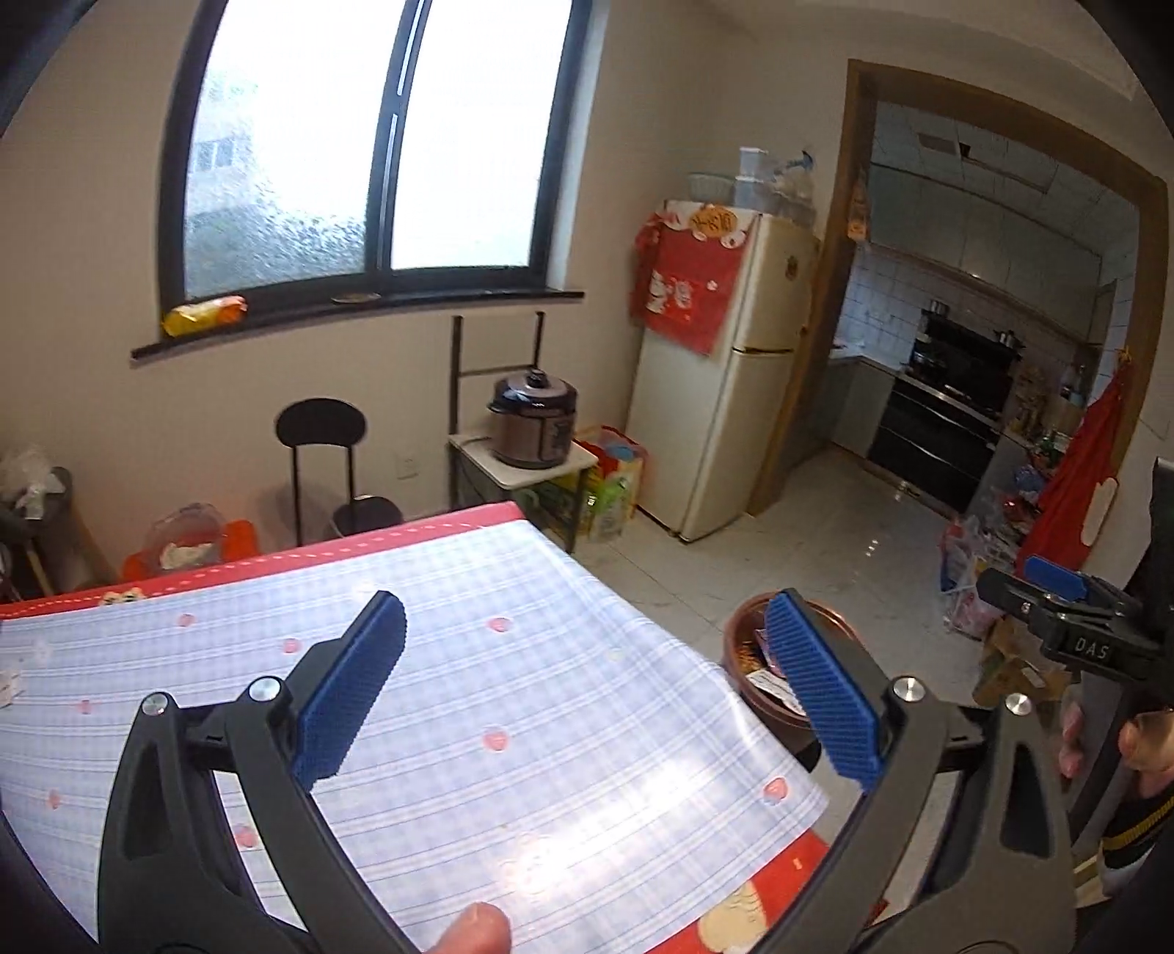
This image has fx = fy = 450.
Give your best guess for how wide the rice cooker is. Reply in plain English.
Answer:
My estimate is 0.25 metres.
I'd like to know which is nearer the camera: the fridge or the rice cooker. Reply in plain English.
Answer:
That would be the rice cooker.
